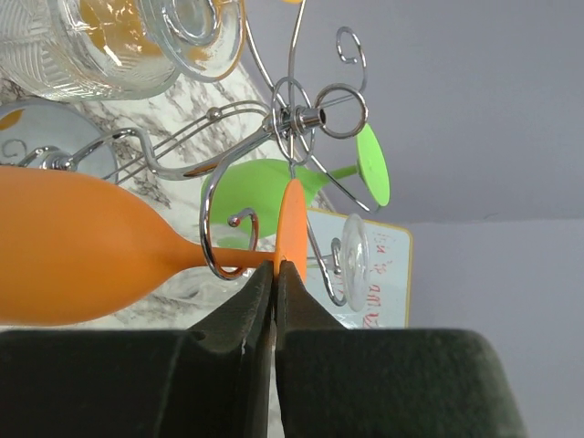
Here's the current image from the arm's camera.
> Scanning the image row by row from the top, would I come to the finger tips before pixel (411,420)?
Yes.
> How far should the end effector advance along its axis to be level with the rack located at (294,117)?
Still 0.117 metres.
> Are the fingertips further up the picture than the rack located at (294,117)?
No.
